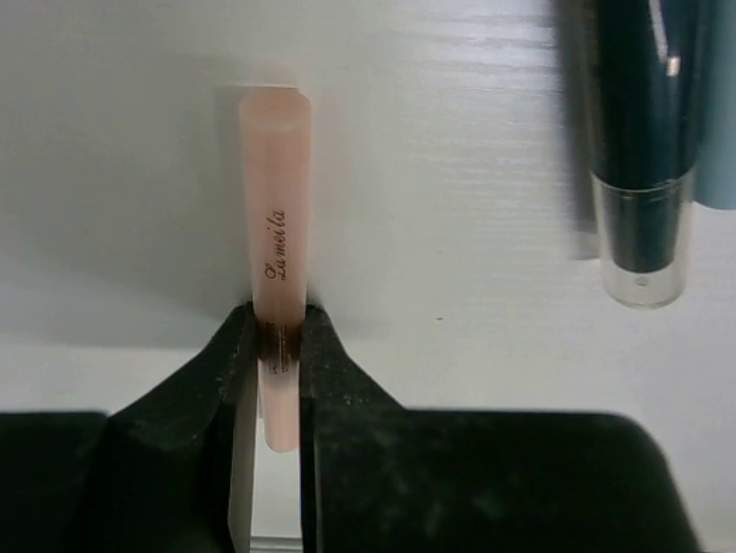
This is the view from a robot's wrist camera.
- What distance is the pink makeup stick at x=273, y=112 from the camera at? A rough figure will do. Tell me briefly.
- About 0.09m from the camera.
